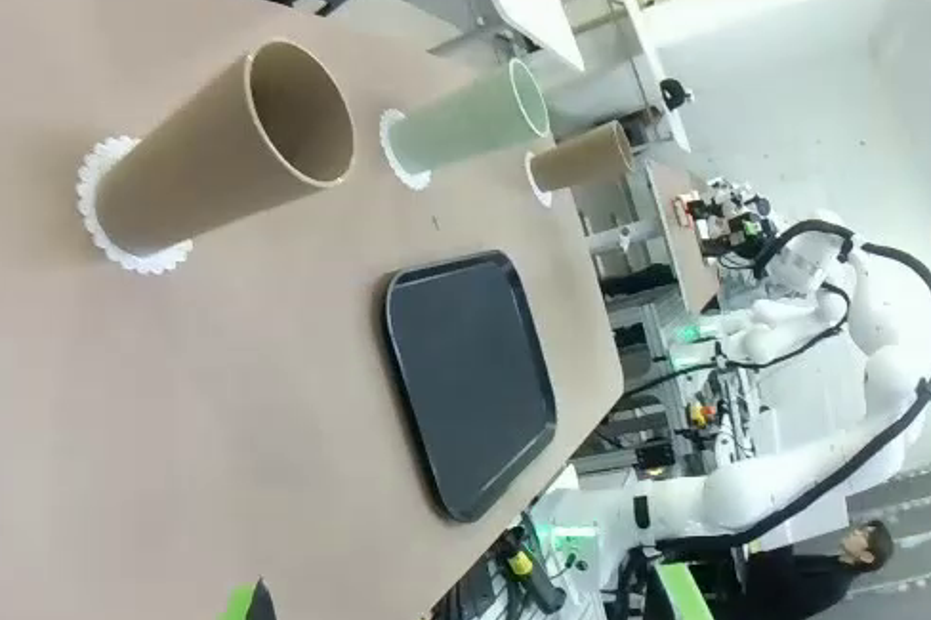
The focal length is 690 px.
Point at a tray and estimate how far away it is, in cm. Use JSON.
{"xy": [460, 323], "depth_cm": 77.4}
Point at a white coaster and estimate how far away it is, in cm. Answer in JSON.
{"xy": [107, 151], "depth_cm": 41.5}
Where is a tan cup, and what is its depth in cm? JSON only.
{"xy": [264, 138], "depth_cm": 31.5}
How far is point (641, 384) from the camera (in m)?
2.56
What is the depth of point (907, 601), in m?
3.53
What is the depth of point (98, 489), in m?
0.36
